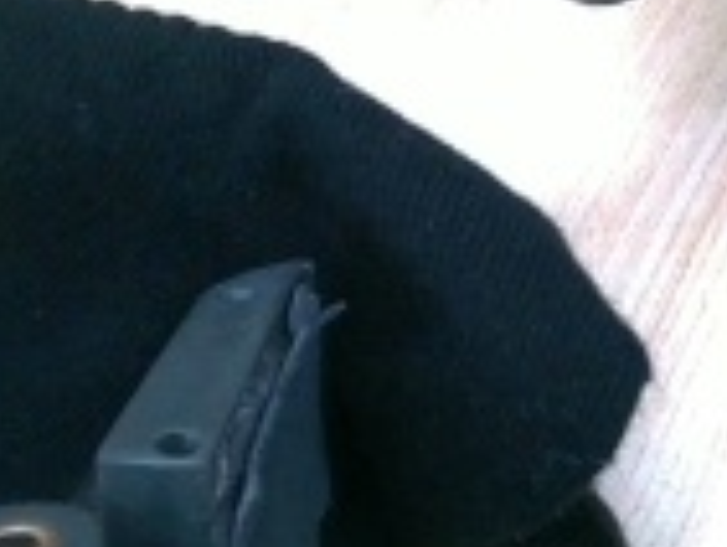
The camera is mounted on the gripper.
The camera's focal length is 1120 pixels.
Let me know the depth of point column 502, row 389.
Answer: 104 mm
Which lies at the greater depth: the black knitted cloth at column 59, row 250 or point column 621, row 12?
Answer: Point column 621, row 12
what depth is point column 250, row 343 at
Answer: 82 mm
